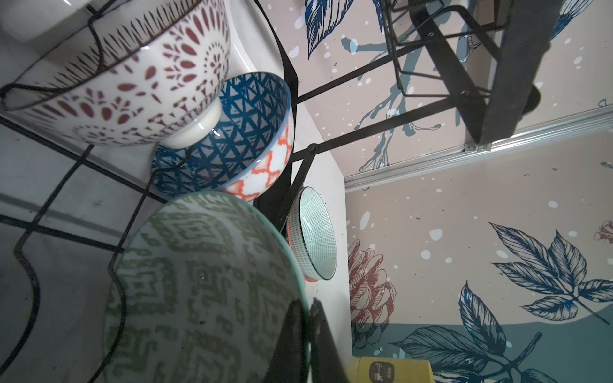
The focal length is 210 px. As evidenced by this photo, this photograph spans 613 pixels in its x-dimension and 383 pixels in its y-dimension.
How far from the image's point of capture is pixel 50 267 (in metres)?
0.12

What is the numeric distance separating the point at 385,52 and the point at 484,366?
646 millimetres

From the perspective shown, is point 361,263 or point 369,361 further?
point 361,263

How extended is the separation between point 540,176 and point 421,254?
34.3 cm

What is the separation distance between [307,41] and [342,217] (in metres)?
0.43

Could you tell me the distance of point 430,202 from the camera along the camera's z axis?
0.64 metres

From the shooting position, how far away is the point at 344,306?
1.642 feet

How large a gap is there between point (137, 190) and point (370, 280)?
1.971ft

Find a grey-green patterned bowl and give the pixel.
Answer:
(199, 291)

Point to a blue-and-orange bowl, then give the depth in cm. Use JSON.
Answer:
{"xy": [245, 132], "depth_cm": 20.8}

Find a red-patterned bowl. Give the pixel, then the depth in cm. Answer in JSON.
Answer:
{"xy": [132, 83], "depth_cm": 8.3}

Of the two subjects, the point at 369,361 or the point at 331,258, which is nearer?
the point at 331,258

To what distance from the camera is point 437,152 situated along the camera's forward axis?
689 millimetres

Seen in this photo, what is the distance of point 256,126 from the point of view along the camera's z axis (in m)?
0.20

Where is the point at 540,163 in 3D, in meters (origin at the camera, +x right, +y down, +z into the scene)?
(0.607, -0.061, 0.556)

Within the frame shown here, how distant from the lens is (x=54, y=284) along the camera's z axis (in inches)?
4.59

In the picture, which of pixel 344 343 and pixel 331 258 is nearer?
pixel 331 258

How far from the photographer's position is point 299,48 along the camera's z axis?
1.594 feet

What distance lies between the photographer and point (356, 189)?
2.608 feet

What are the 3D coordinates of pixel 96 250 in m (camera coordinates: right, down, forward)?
(-0.130, 0.036, 0.134)
